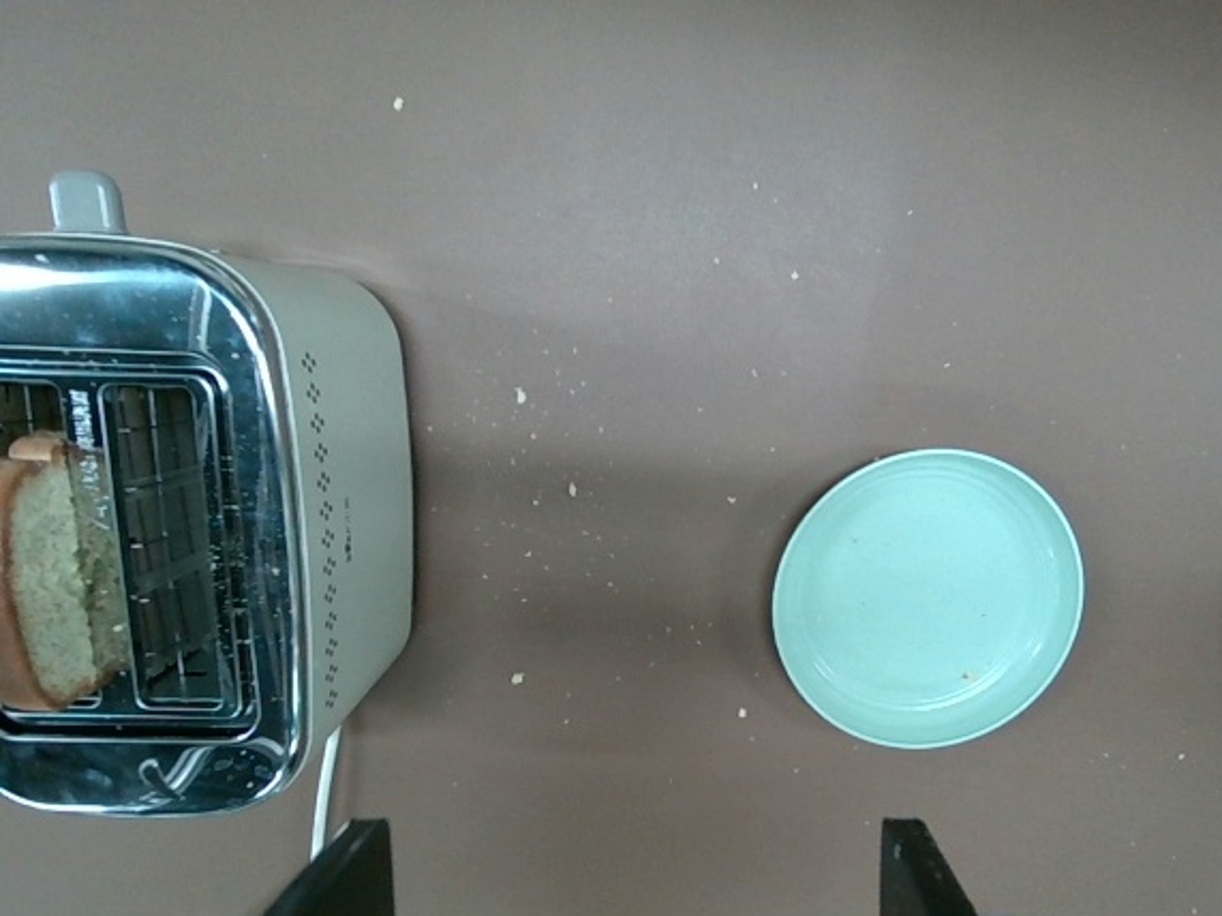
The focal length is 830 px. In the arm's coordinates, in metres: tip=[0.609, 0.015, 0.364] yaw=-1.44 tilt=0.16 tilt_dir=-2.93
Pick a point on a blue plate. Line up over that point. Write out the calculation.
Blue plate: pixel (929, 583)
Where the gripper would land: (666, 478)
Gap right in the picture ≈ 0.169 m
Gap up in the picture ≈ -0.073 m
Picture right, in the arm's axes = (cos(yaw), sin(yaw)) = (cos(-1.44), sin(-1.44)) = (0.130, -0.991)
Picture up, in the arm's axes = (-sin(yaw), cos(yaw)) = (0.991, 0.130)
Move = gap right * picture right + gap up * picture up = 0.169 * (0.130, -0.991) + (-0.073) * (0.991, 0.130) = (-0.050, -0.177) m
New position = tip + move = (0.609, 0.015) + (-0.050, -0.177) = (0.559, -0.162) m
Length of the move = sqrt((-0.050)^2 + (-0.177)^2) = 0.184 m
Already lined up (within 0.02 m)? 0.184 >= 0.02, so no
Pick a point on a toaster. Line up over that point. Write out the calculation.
Toaster: pixel (236, 386)
Where the gripper would land: (666, 478)
Gap right in the picture ≈ -0.164 m
Gap up in the picture ≈ 0.077 m
Picture right, in the arm's axes = (cos(yaw), sin(yaw)) = (cos(-1.44), sin(-1.44)) = (0.130, -0.991)
Picture up, in the arm's axes = (-sin(yaw), cos(yaw)) = (0.991, 0.130)
Move = gap right * picture right + gap up * picture up = -0.164 * (0.130, -0.991) + 0.077 * (0.991, 0.130) = (0.055, 0.173) m
New position = tip + move = (0.609, 0.015) + (0.055, 0.173) = (0.664, 0.188) m
Length of the move = sqrt(0.055^2 + 0.173^2) = 0.182 m
Already lined up (within 0.02 m)? 0.182 >= 0.02, so no
